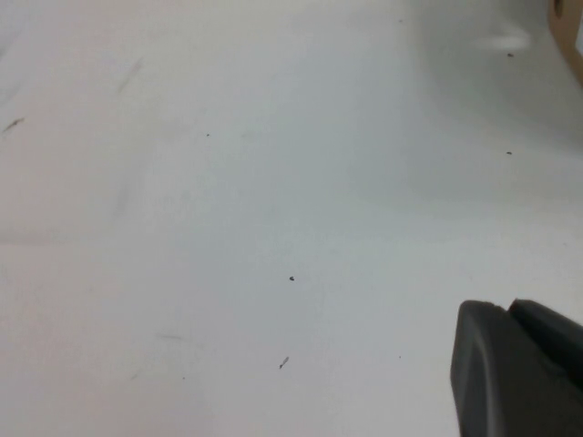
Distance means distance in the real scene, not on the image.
<question>What distance is there between pixel (x=56, y=282) and pixel (x=189, y=117)?</question>
<answer>Somewhere around 171 mm.</answer>
<question>I want the one farther from the camera, pixel (x=56, y=282) or pixel (x=189, y=117).</question>
<answer>I think pixel (x=189, y=117).</answer>
<question>which one closer to camera, pixel (x=384, y=259) or pixel (x=390, y=373)?</question>
<answer>Looks like pixel (x=390, y=373).</answer>
<question>Pixel (x=451, y=262) is how far from pixel (x=226, y=236)?</question>
<answer>Around 126 mm, point to point.</answer>
<question>Work out how far pixel (x=226, y=236) is from the camera's viewpoint.</question>
<answer>Looks like 322 mm.</answer>
<question>Camera distance of pixel (x=535, y=268)?</question>
<answer>Close to 283 mm.</answer>
<question>I want to know how far pixel (x=451, y=262) is from the camera.</question>
<answer>About 291 mm from the camera.</answer>
<question>How distant is pixel (x=390, y=373) from pixel (x=384, y=259)?</question>
<answer>Estimated: 69 mm.</answer>
